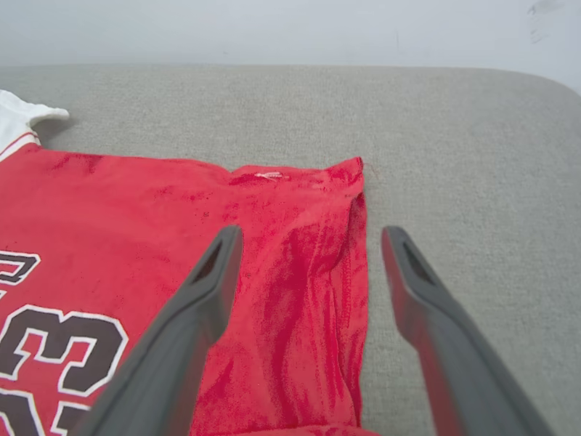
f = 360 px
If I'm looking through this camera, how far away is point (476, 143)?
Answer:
31.1 centimetres
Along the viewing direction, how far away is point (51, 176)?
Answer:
29.4 centimetres
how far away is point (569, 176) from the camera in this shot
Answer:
28.6 centimetres
